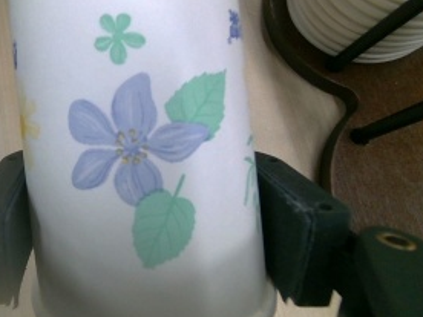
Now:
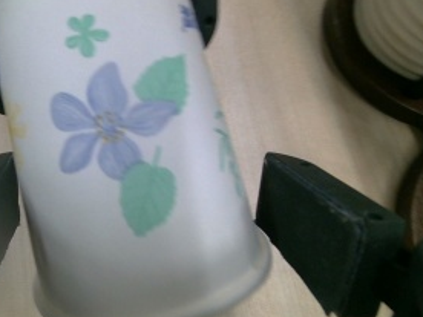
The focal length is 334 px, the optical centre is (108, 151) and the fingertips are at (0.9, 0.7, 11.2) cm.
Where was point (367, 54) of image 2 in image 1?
[296, 33]
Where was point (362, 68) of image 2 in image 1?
[293, 45]
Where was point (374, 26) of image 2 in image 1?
[302, 9]
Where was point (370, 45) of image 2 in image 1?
[299, 25]
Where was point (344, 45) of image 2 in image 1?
[278, 25]
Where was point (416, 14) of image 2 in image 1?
out of view
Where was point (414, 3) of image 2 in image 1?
out of view
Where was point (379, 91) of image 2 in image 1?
[307, 65]
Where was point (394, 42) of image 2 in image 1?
[317, 22]
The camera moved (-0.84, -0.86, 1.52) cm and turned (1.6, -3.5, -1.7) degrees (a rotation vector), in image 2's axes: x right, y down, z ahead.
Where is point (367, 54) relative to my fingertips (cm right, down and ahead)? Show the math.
Match in image 1: (296, 33)
Lens distortion: small
With the camera's turn undone = (296, 33) rotated by (-1.6, 3.5, 1.7) degrees = (325, 45)
Disparity in x = 325 - 367 = -42 px
Pixels from centre = 325 - 108 = 217 px
Depth = (focal length * move right - pixels from centre * move ahead) / disparity = (334 * (-0.84) - 217 * 1.52) / (-42) = (-280.56 - 329.84) / (-42) = -610.4 / (-42) = 14.5 cm
Right of the camera: about 11.4 cm
Down from the camera: about -4.3 cm
From the fingertips = (right, down, depth) - fingertips = (11.4, -4.3, 14.5) - (0.9, 0.7, 11.2) = (10.5, -5.0, 3.3) cm
Between the fingers? no
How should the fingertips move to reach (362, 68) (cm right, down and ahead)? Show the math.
Match in image 1: (293, 45)
Lens distortion: small
With the camera's turn undone = (293, 45) rotated by (-1.6, 3.5, 1.7) degrees = (322, 57)
Disparity in x = 322 - 362 = -40 px
Pixels from centre = 322 - 108 = 214 px
Depth = (focal length * move right - pixels from centre * move ahead) / disparity = (334 * (-0.84) - 214 * 1.52) / (-40) = (-280.56 - 325.28) / (-40) = -605.84 / (-40) = 15.1 cm
Right of the camera = (x - centre x) * depth / focal length = (362 - 108) * 15.1 / 334 = 11.5 cm
Down from the camera = (y - centre y) * depth / focal length = (68 - 151) * 15.1 / 334 = -3.8 cm
From the fingertips = (right, down, depth) - fingertips = (11.5, -3.8, 15.1) - (0.9, 0.7, 11.2) = (10.6, -4.5, 3.9) cm
Between the fingers? no
